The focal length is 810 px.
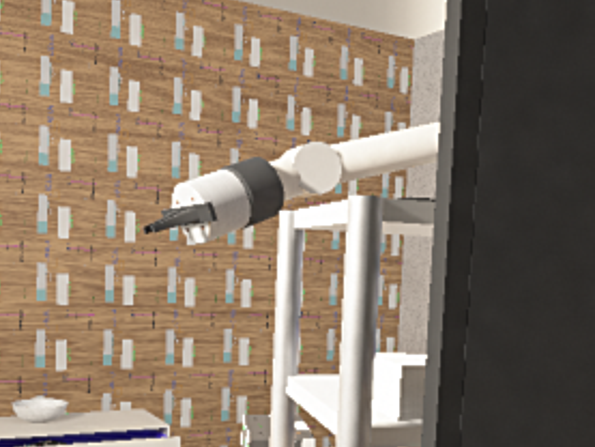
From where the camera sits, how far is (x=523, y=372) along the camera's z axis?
252 millimetres

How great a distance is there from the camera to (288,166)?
3.205 feet

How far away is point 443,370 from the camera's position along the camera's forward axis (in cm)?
24.0

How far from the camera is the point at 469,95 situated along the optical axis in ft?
0.803
